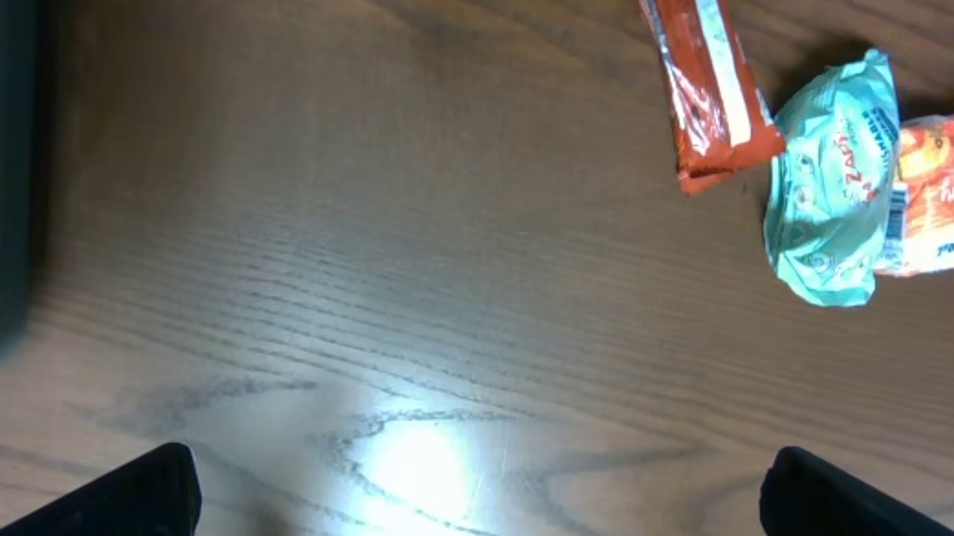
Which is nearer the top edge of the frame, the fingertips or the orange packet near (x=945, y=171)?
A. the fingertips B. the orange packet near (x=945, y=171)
B

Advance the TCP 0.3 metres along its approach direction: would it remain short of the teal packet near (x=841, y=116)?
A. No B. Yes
A

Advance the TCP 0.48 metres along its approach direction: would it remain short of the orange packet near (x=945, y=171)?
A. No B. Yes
A

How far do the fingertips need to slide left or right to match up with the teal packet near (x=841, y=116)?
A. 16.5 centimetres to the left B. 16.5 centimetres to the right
B

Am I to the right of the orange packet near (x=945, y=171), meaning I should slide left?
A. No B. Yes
A

